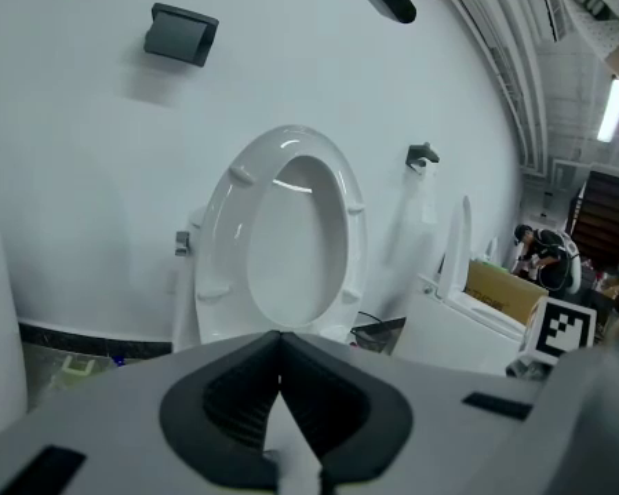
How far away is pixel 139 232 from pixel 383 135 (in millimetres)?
996

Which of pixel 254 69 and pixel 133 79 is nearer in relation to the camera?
pixel 133 79

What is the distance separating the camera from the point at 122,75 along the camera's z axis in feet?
0.988

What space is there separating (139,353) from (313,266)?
69.9cm

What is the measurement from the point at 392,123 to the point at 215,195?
35.52 inches

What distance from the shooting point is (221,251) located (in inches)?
11.48

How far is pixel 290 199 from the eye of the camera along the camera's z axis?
15.96 inches

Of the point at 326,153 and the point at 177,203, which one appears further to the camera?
the point at 177,203

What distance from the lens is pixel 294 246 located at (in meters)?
0.426

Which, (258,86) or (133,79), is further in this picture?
(258,86)

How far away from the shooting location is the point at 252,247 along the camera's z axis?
1.195ft

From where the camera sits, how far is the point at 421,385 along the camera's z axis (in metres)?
0.060

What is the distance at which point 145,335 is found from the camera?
0.554 meters

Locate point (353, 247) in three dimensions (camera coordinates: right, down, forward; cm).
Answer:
(9.5, 0.0, 45.2)

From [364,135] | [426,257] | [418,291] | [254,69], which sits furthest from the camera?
[426,257]

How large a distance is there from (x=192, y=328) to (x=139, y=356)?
0.535 m

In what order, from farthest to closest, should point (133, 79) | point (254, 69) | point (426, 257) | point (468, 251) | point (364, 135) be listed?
point (426, 257), point (468, 251), point (364, 135), point (254, 69), point (133, 79)

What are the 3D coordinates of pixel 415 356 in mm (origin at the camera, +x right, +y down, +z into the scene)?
(575, 577, 1020)

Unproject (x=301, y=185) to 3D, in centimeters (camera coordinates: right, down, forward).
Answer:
(-1.5, -12.6, 41.1)

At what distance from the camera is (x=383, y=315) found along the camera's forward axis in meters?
1.302

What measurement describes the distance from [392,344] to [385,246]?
62.9cm

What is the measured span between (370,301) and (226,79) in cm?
119.1

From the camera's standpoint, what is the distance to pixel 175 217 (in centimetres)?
50.9
